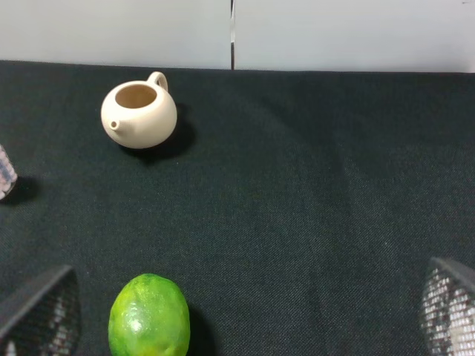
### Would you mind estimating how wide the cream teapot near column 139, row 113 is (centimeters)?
8.6cm.

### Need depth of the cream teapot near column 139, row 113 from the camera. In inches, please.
19.8in.

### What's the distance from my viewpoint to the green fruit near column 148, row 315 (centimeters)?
33.8cm.

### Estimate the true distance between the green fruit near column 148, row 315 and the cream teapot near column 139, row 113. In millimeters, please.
244mm.

